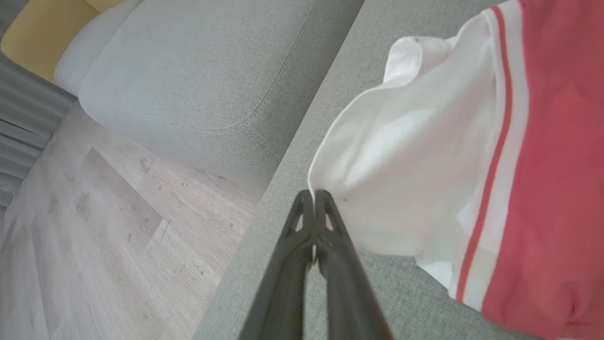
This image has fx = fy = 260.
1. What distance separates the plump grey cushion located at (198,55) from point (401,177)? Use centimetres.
46.9 centimetres
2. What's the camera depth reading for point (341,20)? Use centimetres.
41.3 centimetres
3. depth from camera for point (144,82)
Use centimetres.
57.4 centimetres
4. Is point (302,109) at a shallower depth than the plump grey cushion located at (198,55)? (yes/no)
Yes
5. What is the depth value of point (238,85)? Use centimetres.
38.4 centimetres
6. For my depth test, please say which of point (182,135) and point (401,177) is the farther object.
Point (182,135)
